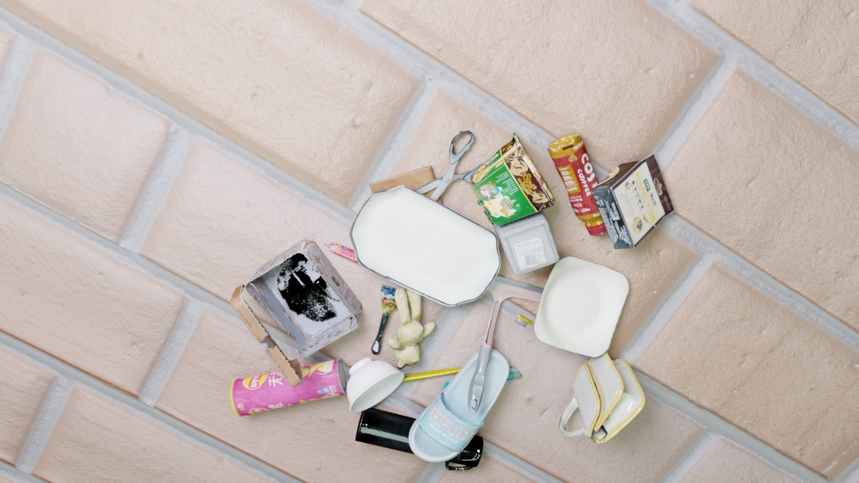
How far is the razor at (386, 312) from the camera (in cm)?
114.2
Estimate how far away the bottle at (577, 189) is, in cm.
103.5
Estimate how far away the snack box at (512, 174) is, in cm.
100.6
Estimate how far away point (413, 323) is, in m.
1.090
